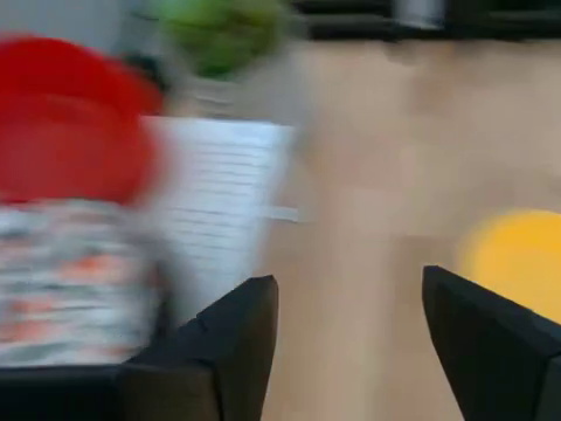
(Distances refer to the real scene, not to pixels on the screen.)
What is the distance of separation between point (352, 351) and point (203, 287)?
0.530 feet

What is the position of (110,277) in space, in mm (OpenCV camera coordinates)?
(-93, 37, 215)

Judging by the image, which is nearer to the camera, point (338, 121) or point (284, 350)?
point (284, 350)

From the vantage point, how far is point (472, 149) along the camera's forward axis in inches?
15.71

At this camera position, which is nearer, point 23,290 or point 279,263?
point 23,290

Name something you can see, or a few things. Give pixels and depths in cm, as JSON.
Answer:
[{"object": "mosaic bowl", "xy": [41, 269], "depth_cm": 20.8}]

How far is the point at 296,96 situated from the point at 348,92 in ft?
0.40

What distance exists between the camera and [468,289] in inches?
3.32

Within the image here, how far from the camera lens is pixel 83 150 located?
0.890ft

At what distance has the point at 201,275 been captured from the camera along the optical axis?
24.9cm

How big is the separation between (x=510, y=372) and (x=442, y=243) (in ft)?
1.04

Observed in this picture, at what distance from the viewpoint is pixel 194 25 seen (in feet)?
1.15

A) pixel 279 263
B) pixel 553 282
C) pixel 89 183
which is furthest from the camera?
pixel 279 263

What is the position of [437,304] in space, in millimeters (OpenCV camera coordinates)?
(39, 24, 91)

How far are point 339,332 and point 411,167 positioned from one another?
194mm

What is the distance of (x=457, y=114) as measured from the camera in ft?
1.40

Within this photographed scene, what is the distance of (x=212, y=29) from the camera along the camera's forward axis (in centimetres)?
34.5

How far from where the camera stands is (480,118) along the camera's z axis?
415mm
